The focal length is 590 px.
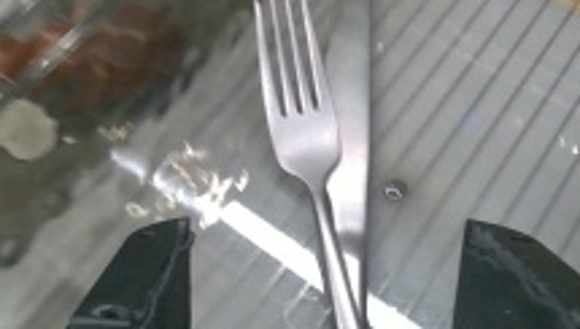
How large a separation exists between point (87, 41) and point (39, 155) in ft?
0.115

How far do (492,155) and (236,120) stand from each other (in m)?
0.093

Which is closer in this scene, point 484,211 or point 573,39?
point 484,211

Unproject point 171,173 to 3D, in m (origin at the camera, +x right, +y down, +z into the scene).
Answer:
(-0.043, 0.004, 0.211)

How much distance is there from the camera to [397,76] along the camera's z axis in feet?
0.756

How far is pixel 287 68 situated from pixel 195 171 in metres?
0.053

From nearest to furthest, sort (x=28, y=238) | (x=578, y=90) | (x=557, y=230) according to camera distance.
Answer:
(x=28, y=238) < (x=557, y=230) < (x=578, y=90)

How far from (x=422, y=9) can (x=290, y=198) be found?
102mm

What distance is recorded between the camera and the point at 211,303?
187mm

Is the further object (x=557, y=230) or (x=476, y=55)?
(x=476, y=55)

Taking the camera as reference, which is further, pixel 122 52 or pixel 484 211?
pixel 484 211

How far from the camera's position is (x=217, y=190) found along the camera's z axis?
8.14 inches

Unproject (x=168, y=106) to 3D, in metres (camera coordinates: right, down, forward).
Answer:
(-0.043, -0.020, 0.208)

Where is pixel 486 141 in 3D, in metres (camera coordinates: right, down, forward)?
(0.070, -0.008, 0.215)

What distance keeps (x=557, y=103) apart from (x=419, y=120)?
2.01 inches

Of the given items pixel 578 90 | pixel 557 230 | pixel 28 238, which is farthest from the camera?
pixel 578 90

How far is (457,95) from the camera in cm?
22.5

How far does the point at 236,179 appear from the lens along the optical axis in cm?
20.9

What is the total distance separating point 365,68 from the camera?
23.0 centimetres

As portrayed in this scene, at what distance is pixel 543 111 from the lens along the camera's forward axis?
22.1cm

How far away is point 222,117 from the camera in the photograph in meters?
0.222

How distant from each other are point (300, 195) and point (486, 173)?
6.6 centimetres

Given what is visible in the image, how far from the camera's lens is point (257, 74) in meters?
0.231
